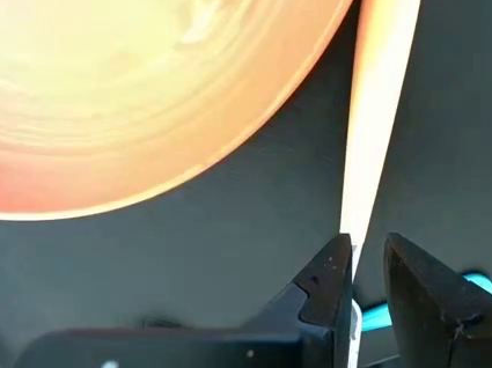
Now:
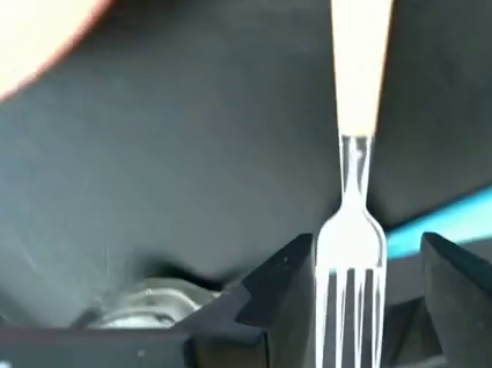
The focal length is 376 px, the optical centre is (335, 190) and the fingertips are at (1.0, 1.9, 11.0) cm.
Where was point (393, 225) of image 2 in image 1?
[367, 306]
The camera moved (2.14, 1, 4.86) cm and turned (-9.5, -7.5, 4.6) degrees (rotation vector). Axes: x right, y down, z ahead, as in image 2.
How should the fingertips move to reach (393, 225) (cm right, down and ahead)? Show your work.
In image 1: (367, 306)
Lens distortion: small
With the camera's turn undone = (367, 306) rotated by (9.5, 7.5, -4.6) degrees = (422, 237)
Shift in x = 422 - 393 = 29 px
Pixels from centre = 422 - 335 = 87 px
Depth = (focal length * move right - pixels from centre * move ahead) / shift = (376 * 2.14 - 87 * 4.86) / 29 = (804.64 - 422.82) / 29 = 381.82 / 29 = 13.2 cm
Right of the camera = (x - centre x) * depth / focal length = (393 - 335) * 13.2 / 376 = 2.0 cm
Down from the camera = (y - centre y) * depth / focal length = (225 - 190) * 13.2 / 376 = 1.2 cm
From the fingertips = (right, down, depth) - fingertips = (2.0, 1.2, 13.2) - (1.0, 1.9, 11.0) = (1.0, -0.7, 2.2) cm
Is that point where the fingertips would close? no
